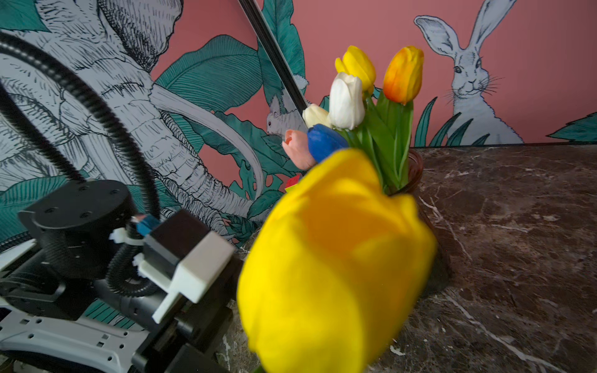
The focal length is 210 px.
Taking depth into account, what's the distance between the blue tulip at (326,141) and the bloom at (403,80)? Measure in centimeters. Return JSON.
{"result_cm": 8.7}
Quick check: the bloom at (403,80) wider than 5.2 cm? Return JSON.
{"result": false}
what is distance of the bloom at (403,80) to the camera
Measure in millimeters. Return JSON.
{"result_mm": 190}
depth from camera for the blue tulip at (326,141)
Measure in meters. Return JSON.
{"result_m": 0.190}
